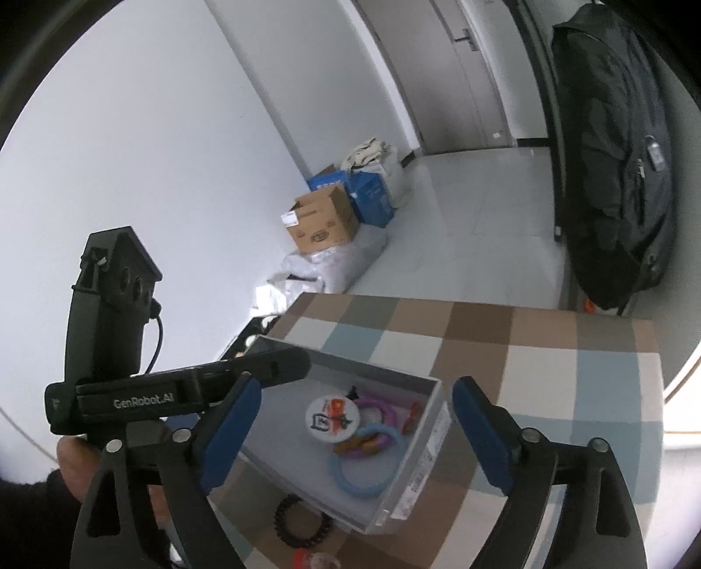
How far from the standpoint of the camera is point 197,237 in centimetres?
88.1

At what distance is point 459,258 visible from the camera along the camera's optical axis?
978 mm

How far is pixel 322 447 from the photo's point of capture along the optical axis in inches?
7.89

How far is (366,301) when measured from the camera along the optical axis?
0.32 meters

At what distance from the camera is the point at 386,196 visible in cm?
135.0

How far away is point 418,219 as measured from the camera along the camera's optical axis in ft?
4.32

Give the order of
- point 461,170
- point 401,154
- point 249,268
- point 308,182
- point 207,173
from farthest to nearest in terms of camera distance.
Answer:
point 401,154 → point 461,170 → point 308,182 → point 249,268 → point 207,173

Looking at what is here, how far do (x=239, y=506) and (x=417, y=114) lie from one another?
2.60m

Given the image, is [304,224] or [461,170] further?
[461,170]

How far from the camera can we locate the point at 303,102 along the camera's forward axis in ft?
3.83

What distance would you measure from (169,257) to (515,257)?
1.26 m

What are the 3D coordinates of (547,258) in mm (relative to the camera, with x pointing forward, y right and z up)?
(781, 678, 165)

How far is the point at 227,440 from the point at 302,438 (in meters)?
0.16

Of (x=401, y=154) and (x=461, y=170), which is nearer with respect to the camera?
(x=461, y=170)

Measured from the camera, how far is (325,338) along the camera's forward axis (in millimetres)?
304

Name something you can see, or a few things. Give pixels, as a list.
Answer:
- black beaded bracelet [302,521]

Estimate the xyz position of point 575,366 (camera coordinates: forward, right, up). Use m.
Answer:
(0.158, 0.171, -0.049)

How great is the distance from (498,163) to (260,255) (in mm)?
1657
